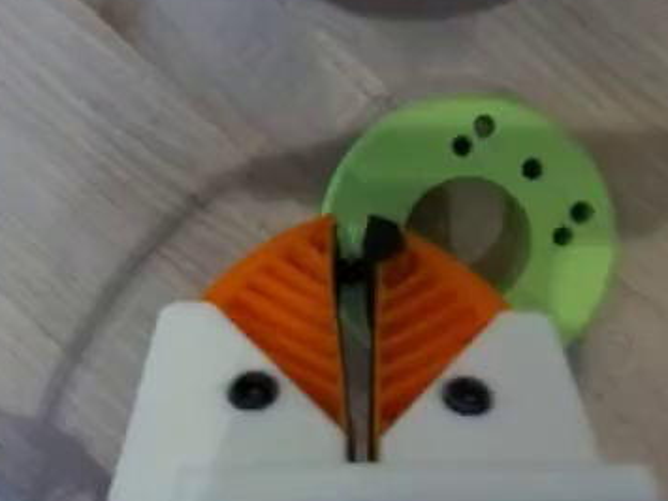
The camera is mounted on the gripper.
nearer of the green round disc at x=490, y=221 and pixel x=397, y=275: pixel x=397, y=275
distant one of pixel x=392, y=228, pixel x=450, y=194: pixel x=450, y=194
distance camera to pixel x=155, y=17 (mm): 223
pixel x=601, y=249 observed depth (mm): 208
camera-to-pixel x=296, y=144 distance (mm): 224
